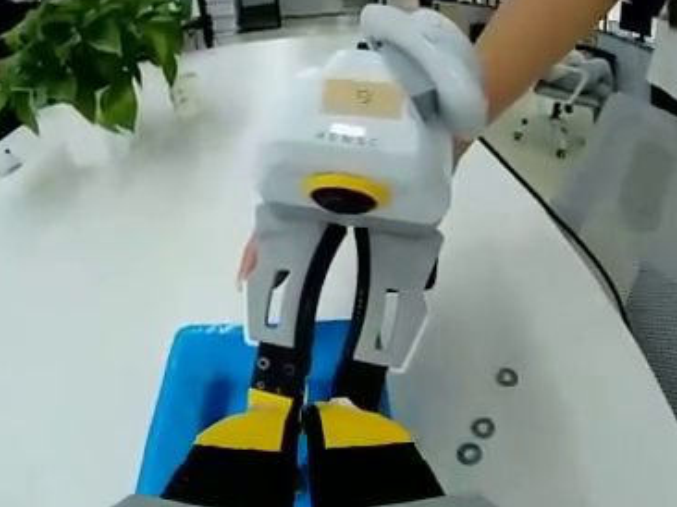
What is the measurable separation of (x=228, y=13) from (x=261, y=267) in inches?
262.42

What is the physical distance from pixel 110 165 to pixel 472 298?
0.569m

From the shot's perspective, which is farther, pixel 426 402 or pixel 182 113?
pixel 182 113

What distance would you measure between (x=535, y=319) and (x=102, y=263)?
1.348 ft

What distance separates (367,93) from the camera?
11.8cm

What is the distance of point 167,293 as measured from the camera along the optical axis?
32.0cm

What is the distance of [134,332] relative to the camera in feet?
0.930

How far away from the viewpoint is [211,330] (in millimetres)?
225

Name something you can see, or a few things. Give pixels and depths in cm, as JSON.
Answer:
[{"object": "potted plant", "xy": [80, 52], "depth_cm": 38.7}]

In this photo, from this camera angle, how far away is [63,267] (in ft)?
1.135

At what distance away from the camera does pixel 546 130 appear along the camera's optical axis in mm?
2504

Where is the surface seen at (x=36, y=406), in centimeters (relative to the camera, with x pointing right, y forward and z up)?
(-22.6, 21.6, -12.3)

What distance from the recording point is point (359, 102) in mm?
117

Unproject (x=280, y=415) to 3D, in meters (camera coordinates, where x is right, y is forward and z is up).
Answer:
(-0.017, 0.110, -0.049)

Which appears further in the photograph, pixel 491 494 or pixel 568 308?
pixel 568 308

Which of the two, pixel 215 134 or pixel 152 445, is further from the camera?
pixel 215 134

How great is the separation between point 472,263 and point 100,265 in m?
0.367

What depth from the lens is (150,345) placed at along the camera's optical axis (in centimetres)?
27.4
